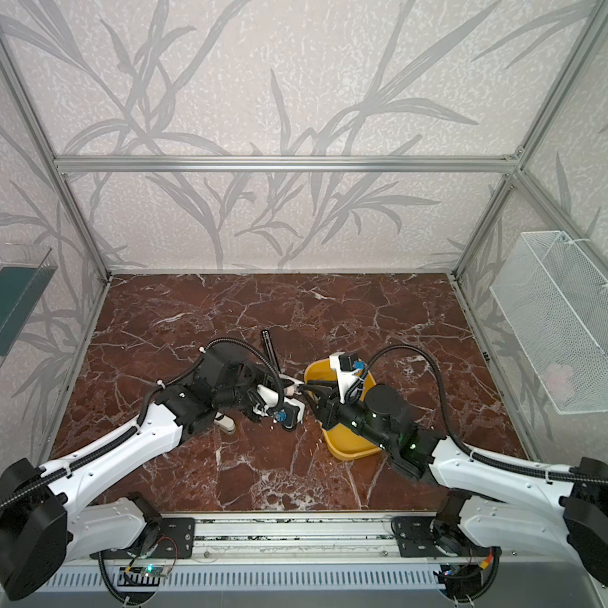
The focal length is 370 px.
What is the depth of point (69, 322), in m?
1.080
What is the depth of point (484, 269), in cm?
117.2
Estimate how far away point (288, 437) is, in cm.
89.6
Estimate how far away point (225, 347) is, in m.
0.609
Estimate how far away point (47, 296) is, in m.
0.980
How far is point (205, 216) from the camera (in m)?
1.116
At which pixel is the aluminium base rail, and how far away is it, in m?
(164, 536), 0.747 m
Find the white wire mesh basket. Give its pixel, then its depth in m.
(574, 352), 0.799 m
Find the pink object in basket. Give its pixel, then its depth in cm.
(558, 375), 75.0 cm
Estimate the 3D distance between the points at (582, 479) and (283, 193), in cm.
87.6
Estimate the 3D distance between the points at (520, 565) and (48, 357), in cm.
115.8
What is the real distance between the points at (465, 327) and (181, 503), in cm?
90.8
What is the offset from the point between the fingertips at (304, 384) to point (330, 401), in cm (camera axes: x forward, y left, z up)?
-10.1, -3.7, -1.0
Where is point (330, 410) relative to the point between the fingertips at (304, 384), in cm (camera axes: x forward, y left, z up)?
-10.2, -3.7, -2.6
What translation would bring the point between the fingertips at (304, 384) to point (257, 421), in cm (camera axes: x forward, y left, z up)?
-10.0, 9.8, -4.7
